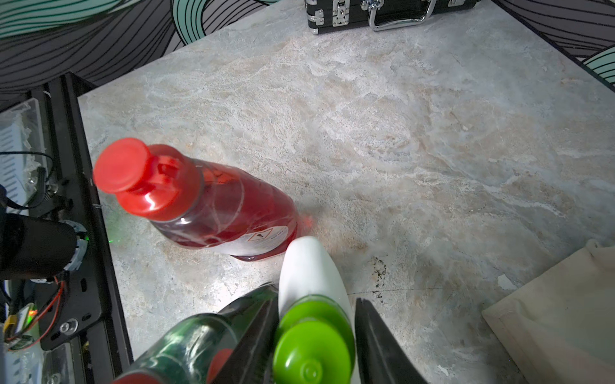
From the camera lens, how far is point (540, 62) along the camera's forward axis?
13.31 inches

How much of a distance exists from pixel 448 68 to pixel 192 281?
473 millimetres

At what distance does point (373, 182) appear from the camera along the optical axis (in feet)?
0.96

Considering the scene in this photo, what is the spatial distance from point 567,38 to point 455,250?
1.323 ft

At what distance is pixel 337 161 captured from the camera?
308 mm

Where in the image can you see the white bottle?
[309,266]

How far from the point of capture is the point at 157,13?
0.40 m

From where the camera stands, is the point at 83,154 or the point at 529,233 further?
the point at 83,154

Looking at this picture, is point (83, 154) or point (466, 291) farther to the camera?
point (83, 154)

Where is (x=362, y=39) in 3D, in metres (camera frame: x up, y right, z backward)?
(0.248, 0.087, -0.380)

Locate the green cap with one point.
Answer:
(315, 342)

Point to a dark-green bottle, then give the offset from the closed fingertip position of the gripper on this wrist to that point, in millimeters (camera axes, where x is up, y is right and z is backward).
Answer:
[190, 339], offset (-14, -58, -5)

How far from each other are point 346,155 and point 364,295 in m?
0.17

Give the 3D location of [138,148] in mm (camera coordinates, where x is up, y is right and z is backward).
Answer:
(15, -66, -81)

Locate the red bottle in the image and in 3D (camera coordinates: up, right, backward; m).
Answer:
(226, 212), at (-0.011, -0.046, -0.114)

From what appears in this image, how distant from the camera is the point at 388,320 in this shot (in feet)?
0.78

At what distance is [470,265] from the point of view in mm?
249

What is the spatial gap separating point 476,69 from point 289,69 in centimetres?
30.2

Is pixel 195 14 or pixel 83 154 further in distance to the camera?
pixel 195 14

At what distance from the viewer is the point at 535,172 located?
28.0 centimetres

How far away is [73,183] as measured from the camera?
1.020 ft

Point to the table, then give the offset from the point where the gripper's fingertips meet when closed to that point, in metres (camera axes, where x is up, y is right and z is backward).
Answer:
(432, 149), offset (0.103, 0.166, -0.207)
